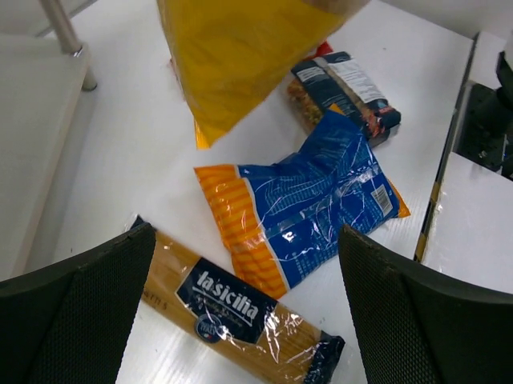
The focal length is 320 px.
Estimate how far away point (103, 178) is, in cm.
43.3
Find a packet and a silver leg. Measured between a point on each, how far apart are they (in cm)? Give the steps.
Packet: pixel (280, 214), depth ≈ 37.7 cm
Silver leg: pixel (62, 23), depth ≈ 40.4 cm
Gap in the image plane ≈ 37.3 cm
Depth gap = 40.4 - 37.7 = 2.7 cm
Total distance = √(gap in the image plane² + depth gap²) = √(37.3² + 2.7²) = 37.4 cm
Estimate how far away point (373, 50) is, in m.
0.636
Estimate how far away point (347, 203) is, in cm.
39.6
